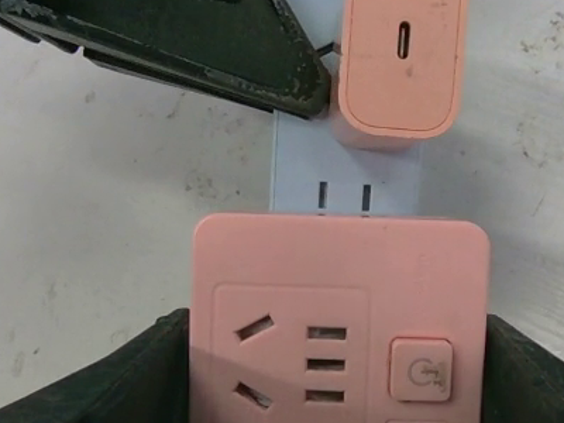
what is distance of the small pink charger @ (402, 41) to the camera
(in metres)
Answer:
0.14 m.
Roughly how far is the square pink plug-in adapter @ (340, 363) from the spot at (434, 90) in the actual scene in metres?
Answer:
0.07 m.
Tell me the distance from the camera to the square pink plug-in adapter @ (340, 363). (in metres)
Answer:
0.12 m.
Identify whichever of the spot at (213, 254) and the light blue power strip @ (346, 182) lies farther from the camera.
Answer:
The light blue power strip @ (346, 182).
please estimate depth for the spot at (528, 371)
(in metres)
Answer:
0.10 m.
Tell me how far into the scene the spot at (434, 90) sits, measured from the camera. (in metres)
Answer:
0.14 m.
